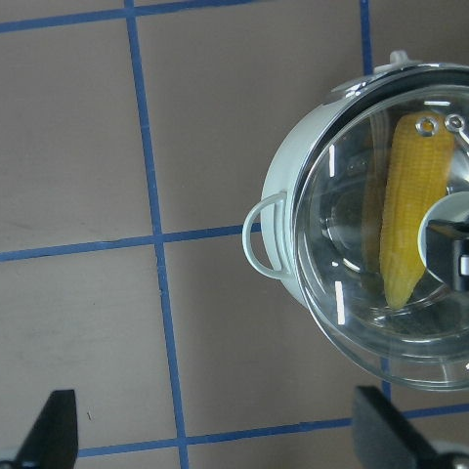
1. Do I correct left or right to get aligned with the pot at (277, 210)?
Right, no doubt.
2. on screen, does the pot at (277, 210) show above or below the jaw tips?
The pot at (277, 210) appears above the jaw tips in the frame.
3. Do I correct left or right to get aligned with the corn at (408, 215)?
Right, no doubt.
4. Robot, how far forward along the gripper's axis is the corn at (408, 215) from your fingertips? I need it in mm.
247 millimetres ahead.
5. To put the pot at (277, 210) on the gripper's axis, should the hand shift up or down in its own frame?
In the gripper's frame, pointing straight at the pot at (277, 210) requires the gripper to move up.
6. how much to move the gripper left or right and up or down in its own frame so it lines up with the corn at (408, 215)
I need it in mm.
It's 195 millimetres to the right and 50 millimetres up.
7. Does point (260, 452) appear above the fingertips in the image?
No.
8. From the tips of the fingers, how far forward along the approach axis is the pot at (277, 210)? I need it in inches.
9.1 inches.
